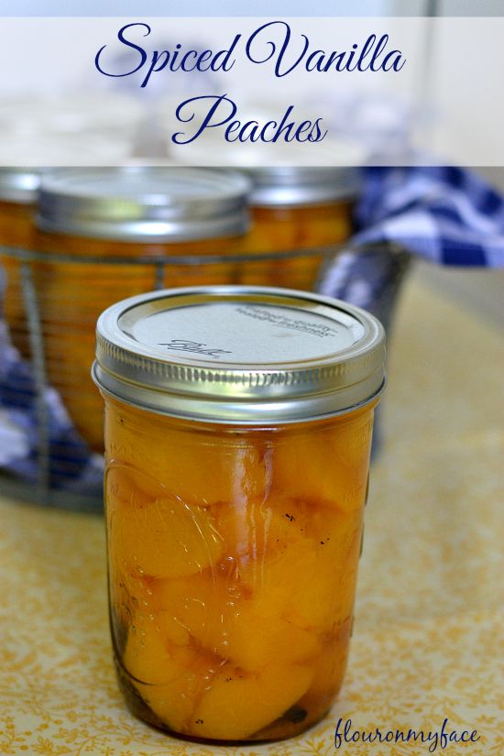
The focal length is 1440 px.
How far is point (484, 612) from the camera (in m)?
0.57
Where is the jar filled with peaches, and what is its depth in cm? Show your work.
Pixel: (236, 502)
Endpoints: (225, 740), (240, 286)
Size in pixels = √((240 - 225)² + (740 - 286)²) = 454 px
True size ≈ 14.5 cm
Depth = focal length · true size / size in pixels = 1440 · 14.5 / 454 = 46.0 cm
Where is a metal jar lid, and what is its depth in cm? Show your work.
Pixel: (241, 355)
Endpoints: (98, 349), (384, 360)
Size in pixels = √((384 - 98)² + (360 - 349)²) = 286 px
True size ≈ 9.1 cm
Depth = focal length · true size / size in pixels = 1440 · 9.1 / 286 = 45.8 cm
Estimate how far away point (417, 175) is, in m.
0.78
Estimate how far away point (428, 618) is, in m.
0.56
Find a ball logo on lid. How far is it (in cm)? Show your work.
Pixel: (194, 347)
Endpoints: (158, 342), (231, 354)
Size in pixels = √((231 - 158)² + (354 - 342)²) = 74 px
True size ≈ 2.4 cm
Depth = focal length · true size / size in pixels = 1440 · 2.4 / 74 = 46.7 cm
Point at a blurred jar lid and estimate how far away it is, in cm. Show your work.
Pixel: (145, 203)
Endpoints: (40, 202), (246, 205)
Size in pixels = √((246 - 40)² + (205 - 202)²) = 206 px
True size ≈ 8.7 cm
Depth = focal length · true size / size in pixels = 1440 · 8.7 / 206 = 60.8 cm
